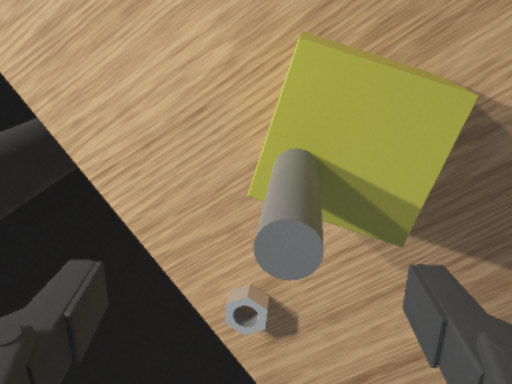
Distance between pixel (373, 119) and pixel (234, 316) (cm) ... 16.2 centimeters
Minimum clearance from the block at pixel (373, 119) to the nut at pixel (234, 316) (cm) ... 8.5 centimeters
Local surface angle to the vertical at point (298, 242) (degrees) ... 90 deg
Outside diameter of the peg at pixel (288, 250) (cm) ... 2.0 centimeters
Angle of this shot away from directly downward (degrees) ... 25 deg
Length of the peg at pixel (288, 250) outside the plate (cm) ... 6.5 centimeters
